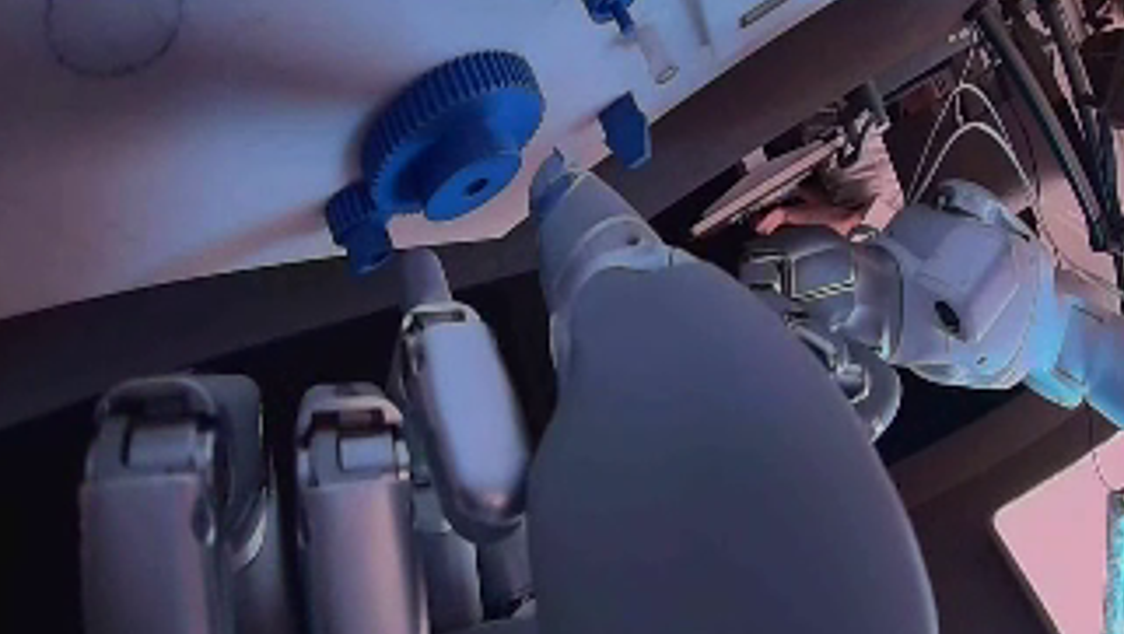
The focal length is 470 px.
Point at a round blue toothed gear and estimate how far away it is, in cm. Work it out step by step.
Location: (453, 138)
Endpoints: (372, 196), (534, 80)
Size in pixels = √((534 - 372)² + (196 - 80)²) = 199 px
Physical size ≈ 5.7 cm
Depth = focal length × physical size / size in pixels = 470 × 5.7 / 199 = 13.5 cm
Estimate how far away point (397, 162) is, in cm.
12.9
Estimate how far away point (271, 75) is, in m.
0.09
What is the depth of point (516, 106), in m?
0.14
